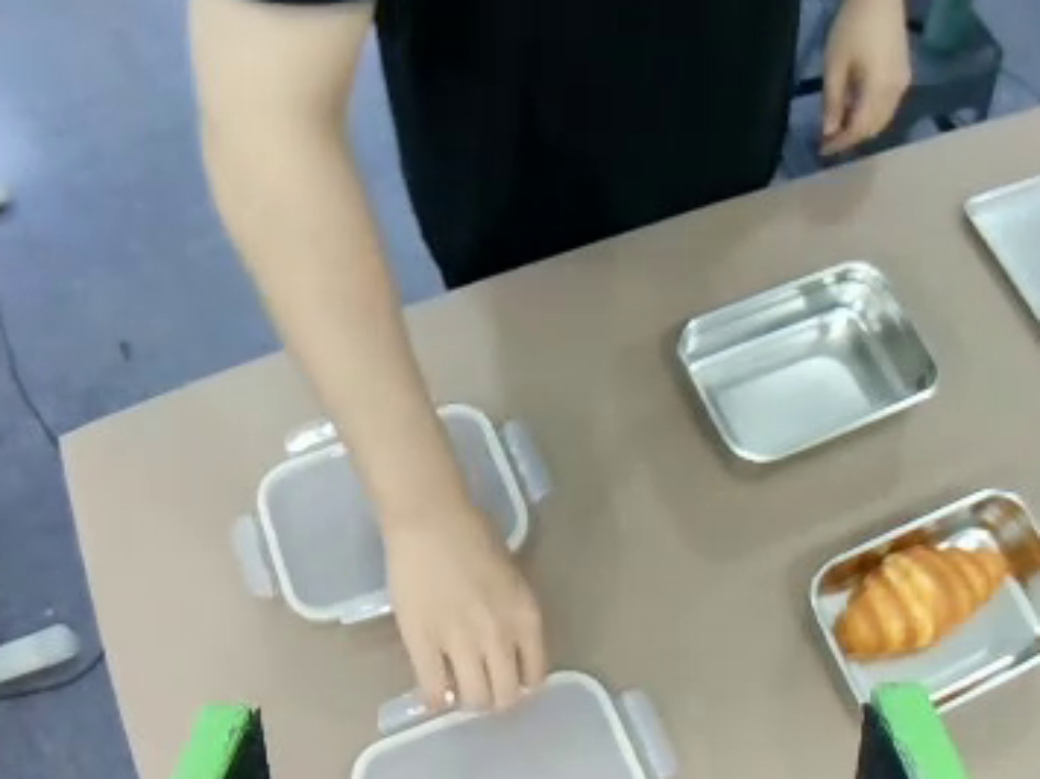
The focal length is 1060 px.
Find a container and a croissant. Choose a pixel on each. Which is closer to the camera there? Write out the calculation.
Container: pixel (795, 367), depth ~ 83.8 cm
Croissant: pixel (921, 595), depth ~ 70.5 cm
Compare the depths: 70.5 < 83.8
Closer to the camera: croissant
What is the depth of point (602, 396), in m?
0.823
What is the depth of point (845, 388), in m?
0.831
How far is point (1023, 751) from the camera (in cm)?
70.4
